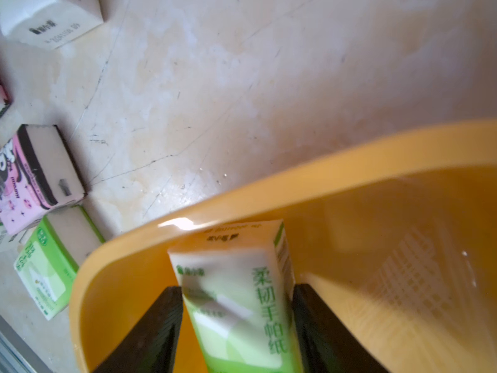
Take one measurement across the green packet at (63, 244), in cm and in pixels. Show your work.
Actual size ≈ 7.8 cm
Edges: (32, 298), (84, 209)
Size in pixels = sqrt((84 - 32)^2 + (298 - 209)^2) = 103 px
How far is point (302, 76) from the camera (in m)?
0.094
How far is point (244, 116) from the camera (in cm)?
10.6
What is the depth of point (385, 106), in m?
0.086
